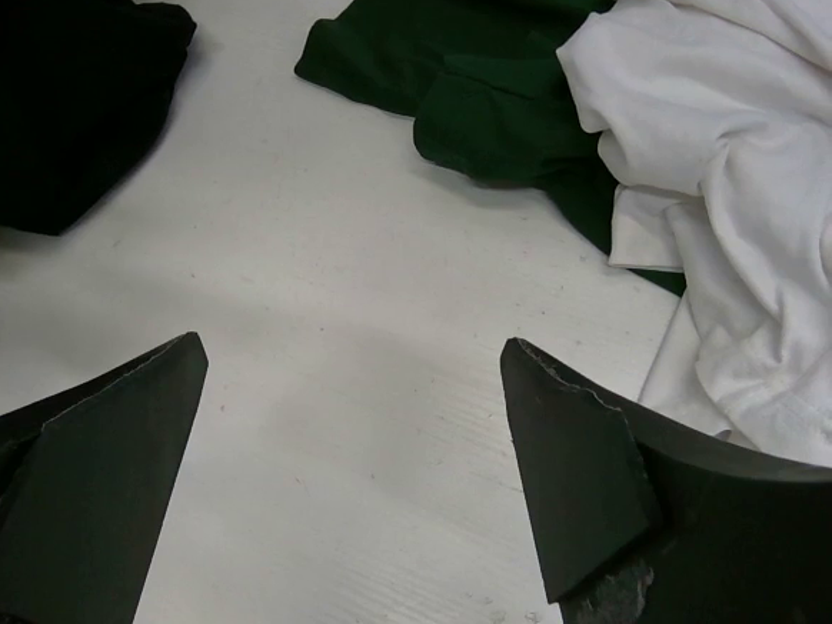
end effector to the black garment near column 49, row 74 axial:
9in
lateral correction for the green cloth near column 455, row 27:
right
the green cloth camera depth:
15in
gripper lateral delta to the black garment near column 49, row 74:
left 8in
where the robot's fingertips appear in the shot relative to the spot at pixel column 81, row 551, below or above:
above
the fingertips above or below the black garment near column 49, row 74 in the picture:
below
